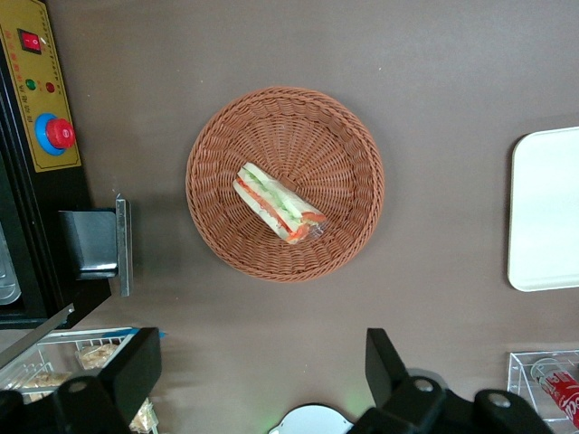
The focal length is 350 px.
which nearer the spot at pixel column 186, row 353 vs the spot at pixel column 232, row 139 = The spot at pixel column 232, row 139.
the spot at pixel column 384, row 238 camera depth = 59.1 centimeters.
the spot at pixel column 33, row 335 z-depth = 44.7 centimeters.
shallower of the spot at pixel column 89, row 361 and the spot at pixel column 359, row 168 = The spot at pixel column 359, row 168.
